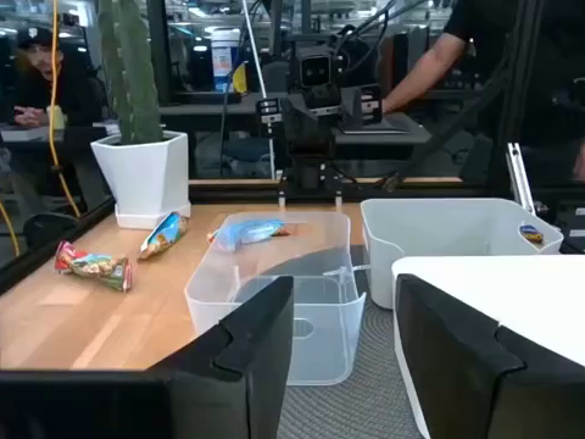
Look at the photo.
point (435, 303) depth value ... 82 mm
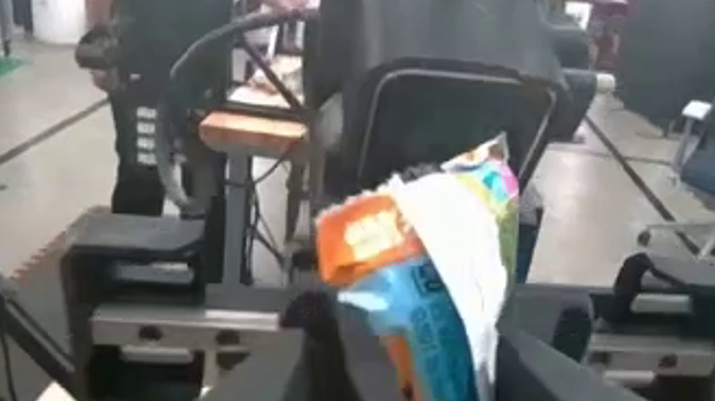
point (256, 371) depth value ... 87 mm
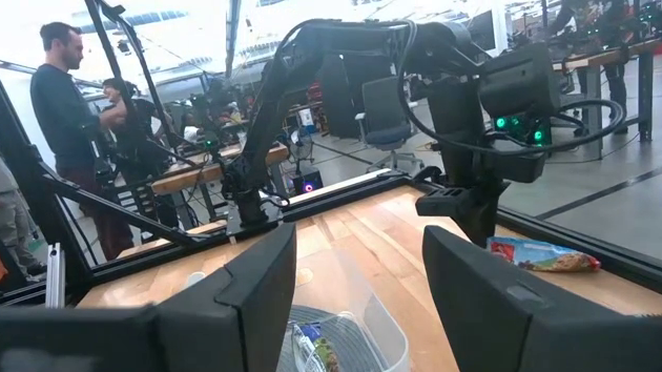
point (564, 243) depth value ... 413 mm
